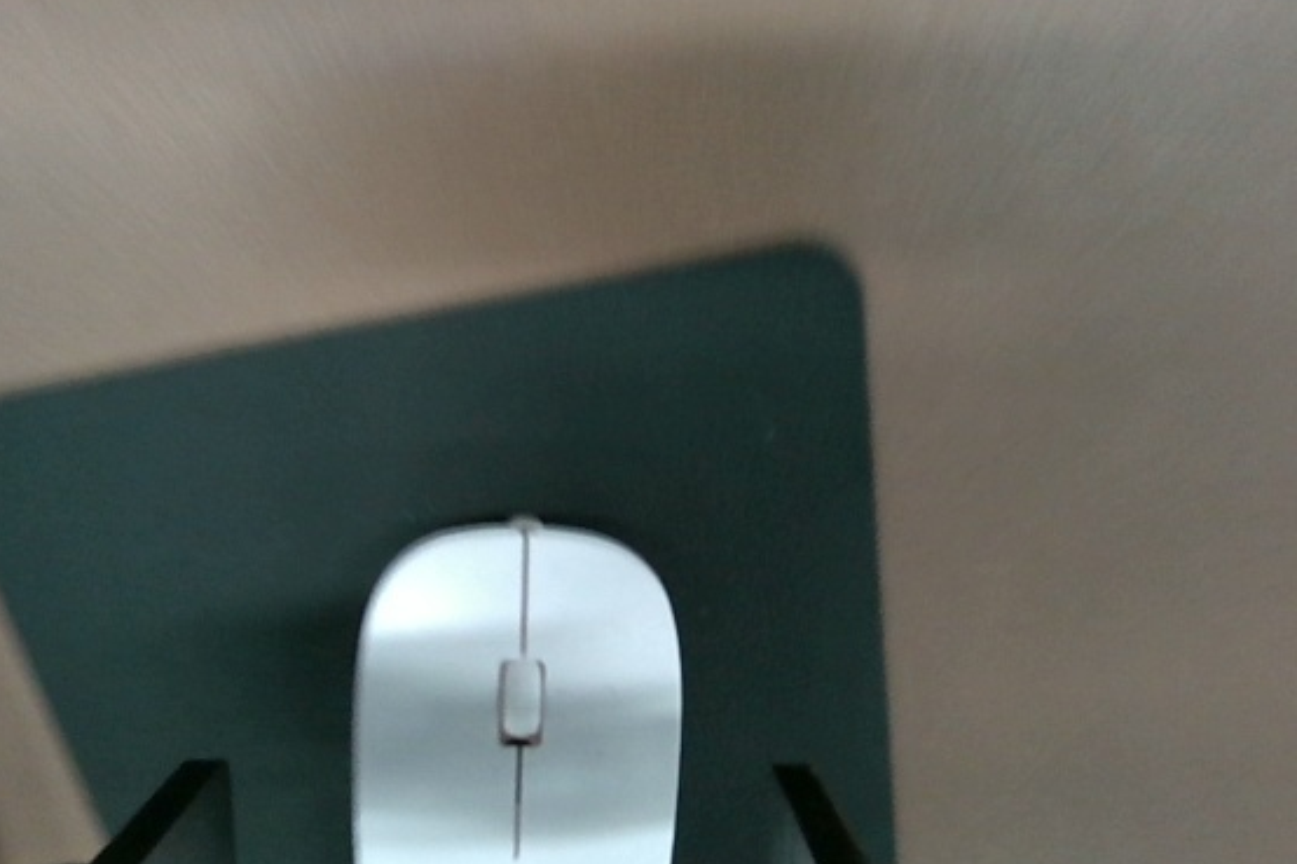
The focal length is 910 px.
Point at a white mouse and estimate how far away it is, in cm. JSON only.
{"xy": [518, 677], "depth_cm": 15.9}
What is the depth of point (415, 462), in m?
0.164
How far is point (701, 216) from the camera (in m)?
0.152
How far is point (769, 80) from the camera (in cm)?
14.5
